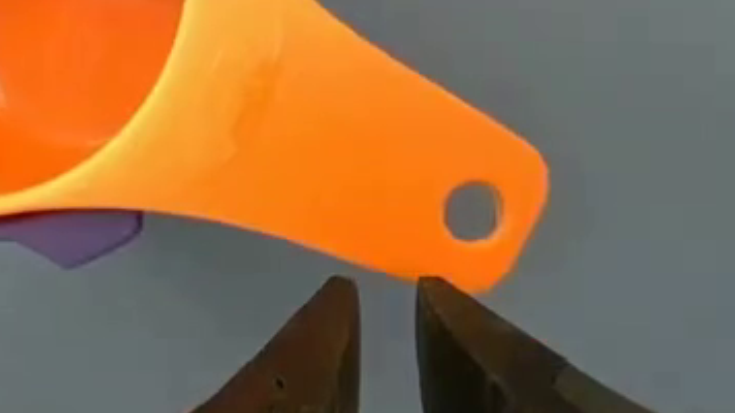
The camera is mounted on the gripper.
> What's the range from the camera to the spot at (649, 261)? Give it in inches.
6.0
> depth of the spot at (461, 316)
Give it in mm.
89
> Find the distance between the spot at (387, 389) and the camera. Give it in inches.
6.3
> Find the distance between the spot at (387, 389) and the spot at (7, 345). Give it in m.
0.095
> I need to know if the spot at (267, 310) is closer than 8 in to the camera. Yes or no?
yes
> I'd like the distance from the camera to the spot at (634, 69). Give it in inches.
5.8
